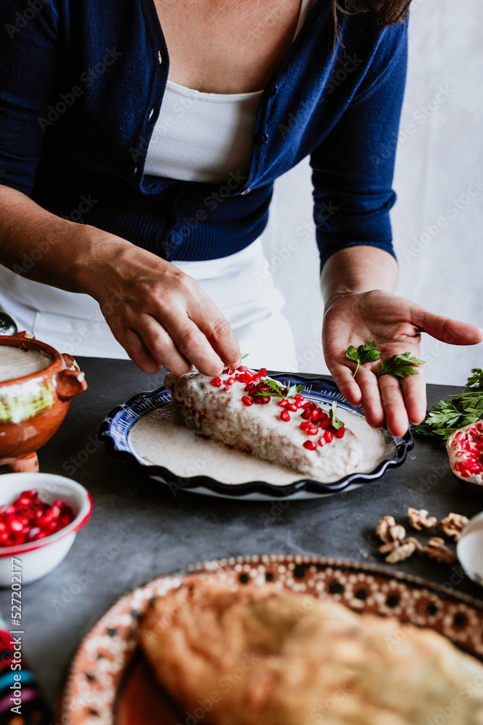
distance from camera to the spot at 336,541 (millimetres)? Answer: Its depth is about 708 millimetres.
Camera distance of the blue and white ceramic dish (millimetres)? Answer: 713 millimetres from the camera.
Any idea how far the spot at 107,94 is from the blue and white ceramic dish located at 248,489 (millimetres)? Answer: That's roughly 525 millimetres.
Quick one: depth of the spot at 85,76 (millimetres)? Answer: Depth: 948 millimetres.
